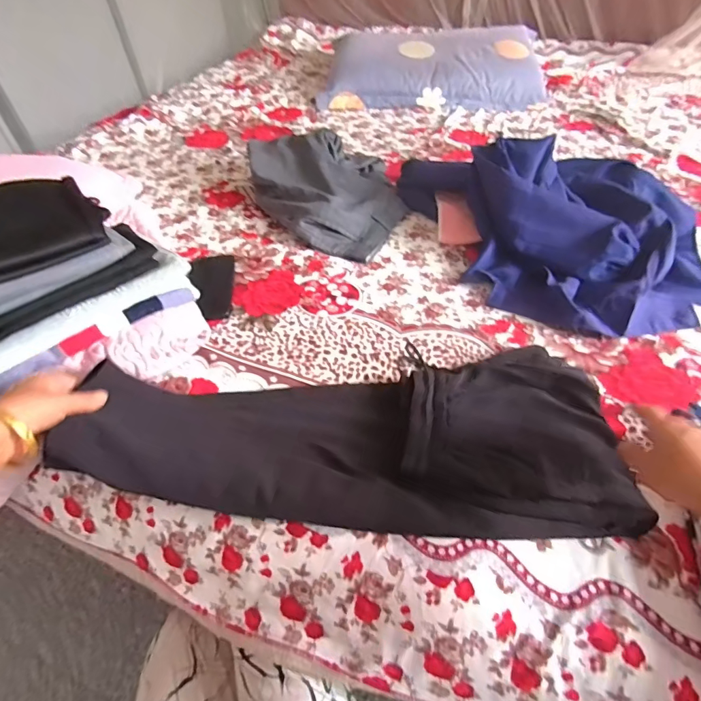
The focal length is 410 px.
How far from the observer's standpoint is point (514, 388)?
53.0cm

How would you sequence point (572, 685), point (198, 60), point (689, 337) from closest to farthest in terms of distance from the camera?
point (572, 685) → point (689, 337) → point (198, 60)

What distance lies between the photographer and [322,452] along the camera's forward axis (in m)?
0.457

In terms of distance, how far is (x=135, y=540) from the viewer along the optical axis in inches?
18.24

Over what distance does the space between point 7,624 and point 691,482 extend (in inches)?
44.13

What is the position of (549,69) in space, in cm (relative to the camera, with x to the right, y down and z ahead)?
(65.9, -93.0, 136.5)

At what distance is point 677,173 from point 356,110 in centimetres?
85.2

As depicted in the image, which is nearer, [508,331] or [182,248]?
[508,331]

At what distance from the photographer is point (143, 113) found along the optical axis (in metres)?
1.182

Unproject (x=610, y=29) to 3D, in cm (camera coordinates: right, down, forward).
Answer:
(84.5, -104.1, 133.7)

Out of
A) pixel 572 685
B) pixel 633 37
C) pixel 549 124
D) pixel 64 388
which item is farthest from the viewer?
pixel 633 37

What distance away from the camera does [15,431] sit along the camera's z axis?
35.9 centimetres

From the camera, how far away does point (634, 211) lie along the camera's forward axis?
2.226ft

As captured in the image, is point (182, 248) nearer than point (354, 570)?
No

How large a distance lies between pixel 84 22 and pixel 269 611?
1.801 m

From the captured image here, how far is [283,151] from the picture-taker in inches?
34.01

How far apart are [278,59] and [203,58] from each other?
0.469 meters

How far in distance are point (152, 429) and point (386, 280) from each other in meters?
0.443

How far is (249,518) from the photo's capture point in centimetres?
43.4

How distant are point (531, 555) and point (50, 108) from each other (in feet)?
5.814

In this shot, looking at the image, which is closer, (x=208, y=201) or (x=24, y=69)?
(x=208, y=201)

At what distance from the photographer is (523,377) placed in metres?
0.542

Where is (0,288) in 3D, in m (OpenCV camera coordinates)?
(-0.374, -0.066, 0.440)
